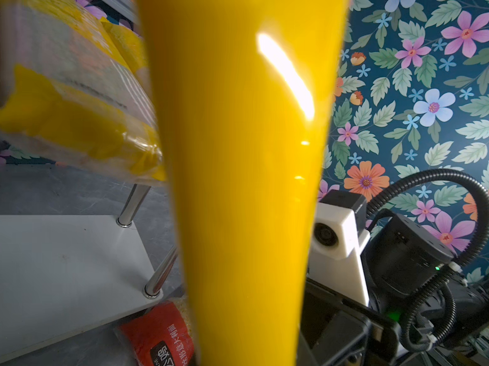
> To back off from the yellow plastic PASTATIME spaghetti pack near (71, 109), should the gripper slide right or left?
right
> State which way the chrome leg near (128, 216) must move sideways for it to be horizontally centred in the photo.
right
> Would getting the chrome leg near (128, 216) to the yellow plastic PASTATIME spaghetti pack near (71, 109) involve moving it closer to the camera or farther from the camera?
closer
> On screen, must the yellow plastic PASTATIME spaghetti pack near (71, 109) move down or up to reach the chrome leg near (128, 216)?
down
